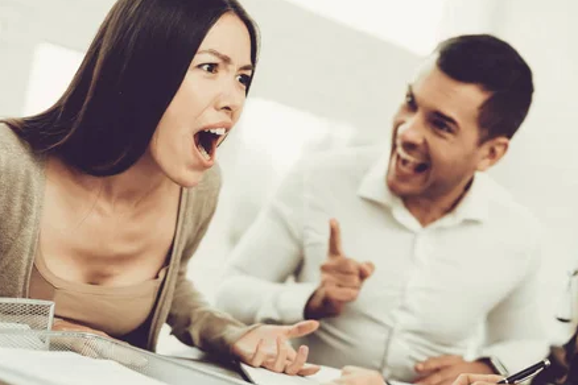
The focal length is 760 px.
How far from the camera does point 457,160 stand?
179 cm

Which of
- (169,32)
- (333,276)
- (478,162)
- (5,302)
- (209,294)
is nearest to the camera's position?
(5,302)

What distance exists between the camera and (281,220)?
190 cm

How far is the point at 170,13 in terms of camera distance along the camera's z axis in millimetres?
1138

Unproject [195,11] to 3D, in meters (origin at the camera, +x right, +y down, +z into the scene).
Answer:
(-0.14, -0.27, 1.15)

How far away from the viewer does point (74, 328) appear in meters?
1.03

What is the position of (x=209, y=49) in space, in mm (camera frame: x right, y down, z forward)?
(-122, -219, 1167)

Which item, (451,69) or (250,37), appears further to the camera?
(451,69)

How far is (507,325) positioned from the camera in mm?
1974

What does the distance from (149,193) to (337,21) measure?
55.9 inches

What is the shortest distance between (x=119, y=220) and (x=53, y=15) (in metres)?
0.84

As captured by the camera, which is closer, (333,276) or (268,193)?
(333,276)

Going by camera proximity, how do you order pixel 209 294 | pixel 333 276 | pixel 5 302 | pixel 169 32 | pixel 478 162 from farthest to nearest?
pixel 209 294
pixel 478 162
pixel 333 276
pixel 169 32
pixel 5 302

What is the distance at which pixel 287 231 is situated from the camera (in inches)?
74.7

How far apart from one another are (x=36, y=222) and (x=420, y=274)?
3.27ft

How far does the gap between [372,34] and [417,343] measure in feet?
4.12

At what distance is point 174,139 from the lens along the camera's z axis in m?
1.17

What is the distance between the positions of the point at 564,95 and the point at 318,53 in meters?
1.21

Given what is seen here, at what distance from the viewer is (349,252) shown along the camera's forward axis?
187 centimetres

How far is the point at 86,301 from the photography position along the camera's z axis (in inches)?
46.5

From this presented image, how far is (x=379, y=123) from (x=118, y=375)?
7.03 ft

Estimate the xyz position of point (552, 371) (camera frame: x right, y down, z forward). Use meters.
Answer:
(0.57, 0.39, 1.62)

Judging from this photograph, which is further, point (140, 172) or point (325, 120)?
point (325, 120)
